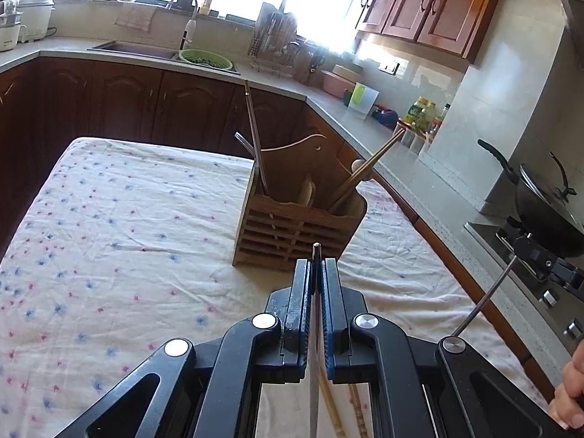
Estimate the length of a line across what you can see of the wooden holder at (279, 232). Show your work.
Actual size ~ 18.1 cm
Edge pixels: (294, 267), (316, 134)
Size in pixels = sqrt((316 - 294)**2 + (267 - 134)**2) = 135 px
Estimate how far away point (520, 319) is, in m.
0.396
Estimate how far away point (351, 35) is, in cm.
192.5
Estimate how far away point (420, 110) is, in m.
1.315
